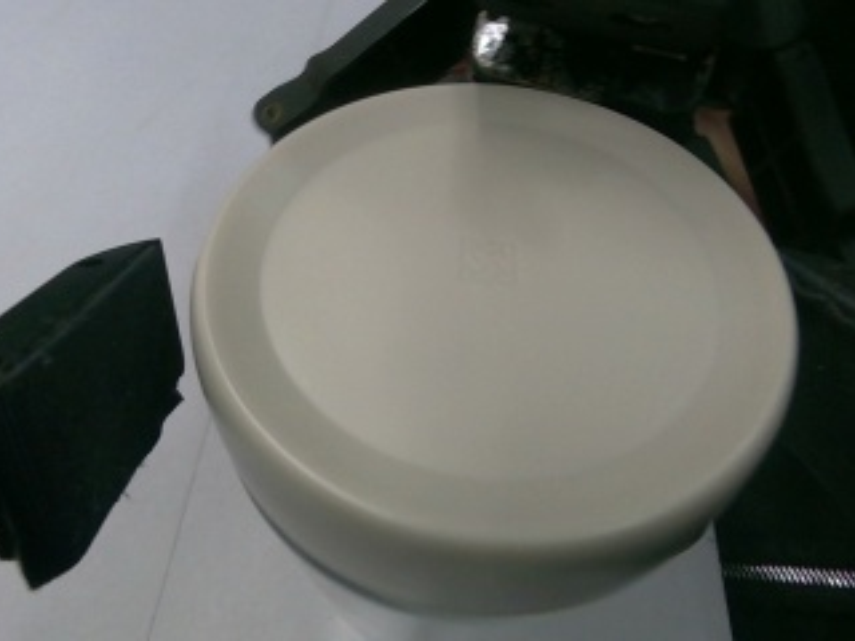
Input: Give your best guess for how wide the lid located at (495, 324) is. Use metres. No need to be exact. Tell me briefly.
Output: The lid located at (495, 324) has a width of 0.08 metres.
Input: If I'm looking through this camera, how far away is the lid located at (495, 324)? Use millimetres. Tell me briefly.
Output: From where the picture was taken, the lid located at (495, 324) is about 74 millimetres away.
